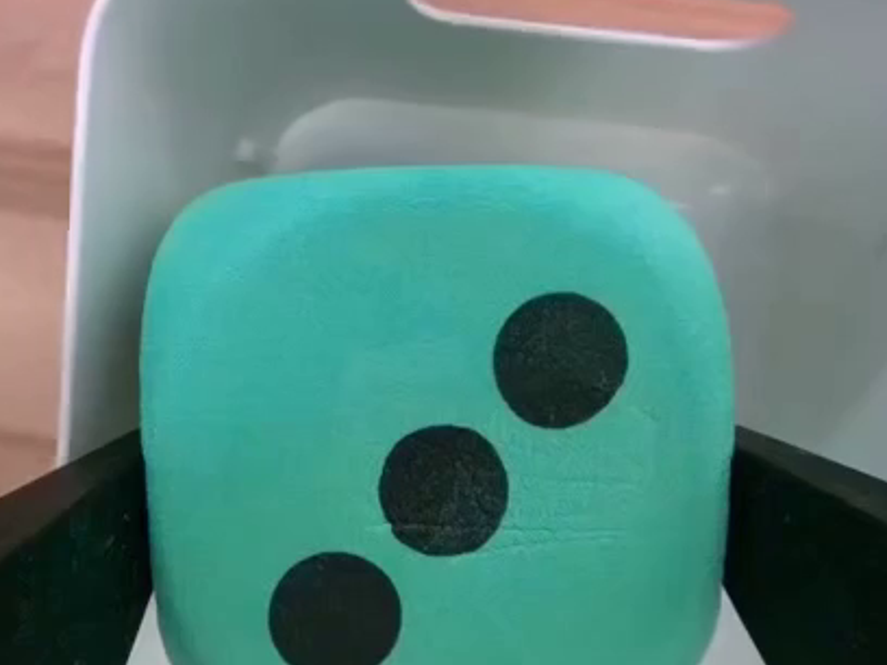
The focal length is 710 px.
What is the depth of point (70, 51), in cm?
17.5
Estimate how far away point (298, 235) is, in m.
0.088
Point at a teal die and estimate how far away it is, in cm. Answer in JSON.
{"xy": [438, 407], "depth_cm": 9.0}
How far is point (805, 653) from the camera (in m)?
0.082
